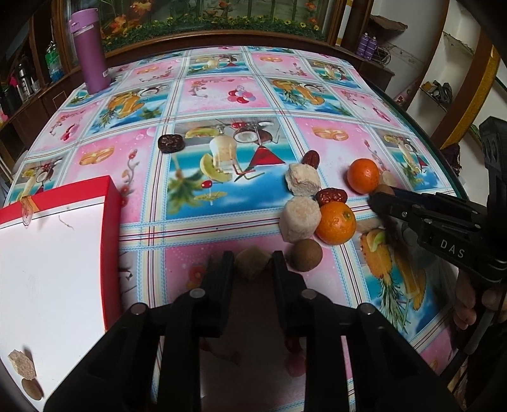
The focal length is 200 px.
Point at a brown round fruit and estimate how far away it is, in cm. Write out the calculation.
Location: (306, 255)
Edges: (295, 242), (313, 268)
Span in the image = √((313 − 295)² + (268 − 242)²) = 32 px
Physical span ≈ 2.0 cm
Depth = focal length × physical span / span in the image = 200 × 2.0 / 32 = 12.5 cm
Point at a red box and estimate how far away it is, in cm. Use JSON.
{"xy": [111, 196], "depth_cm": 11.8}
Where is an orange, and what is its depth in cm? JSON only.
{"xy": [335, 222], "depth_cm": 12.4}
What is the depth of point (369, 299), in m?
0.12
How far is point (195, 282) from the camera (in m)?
0.12
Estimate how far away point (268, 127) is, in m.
0.21
